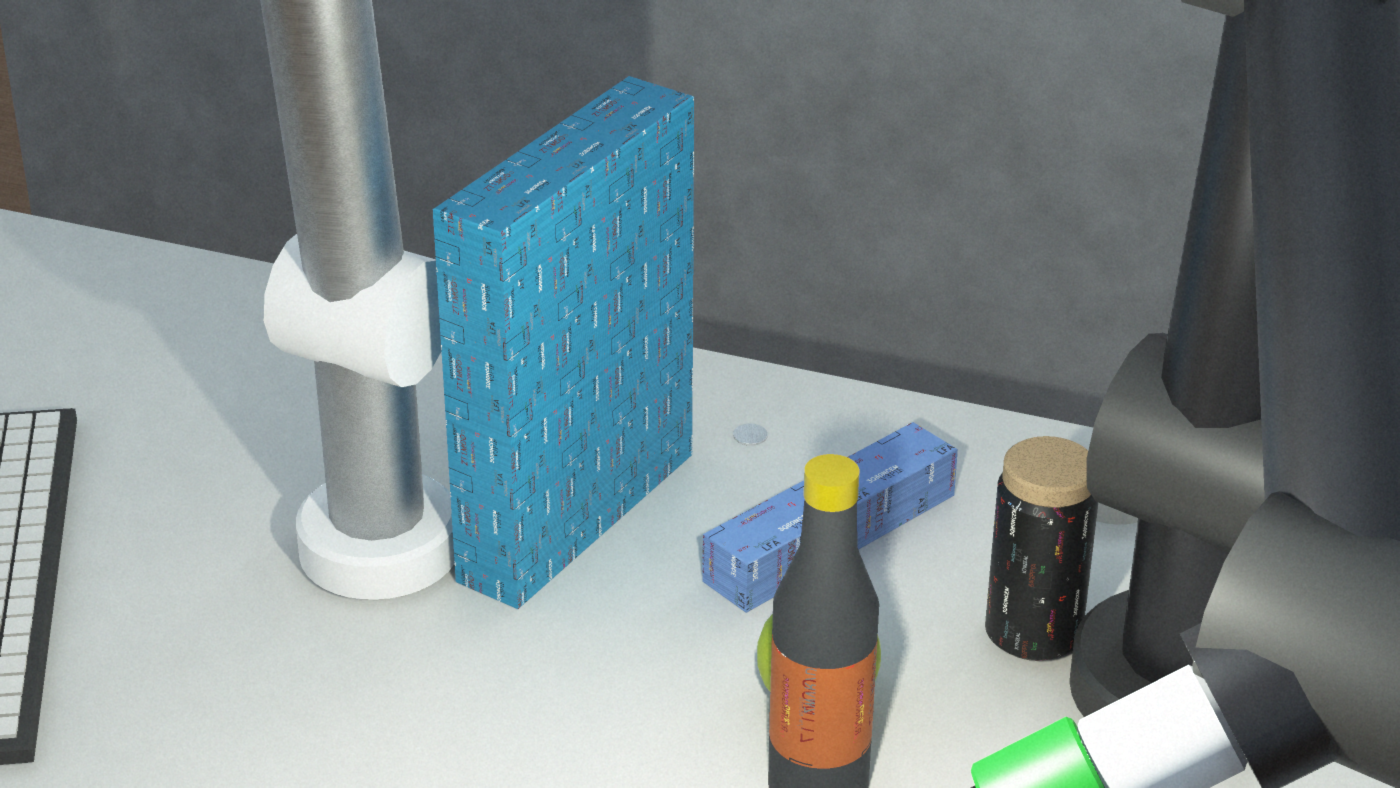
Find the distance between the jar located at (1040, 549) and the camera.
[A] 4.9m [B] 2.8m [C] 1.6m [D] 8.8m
[C]
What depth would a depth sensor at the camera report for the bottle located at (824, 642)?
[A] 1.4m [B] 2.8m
[A]
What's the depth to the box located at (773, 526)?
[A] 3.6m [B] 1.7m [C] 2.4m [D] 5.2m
[B]
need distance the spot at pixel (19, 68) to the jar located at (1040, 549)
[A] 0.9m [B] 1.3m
[B]
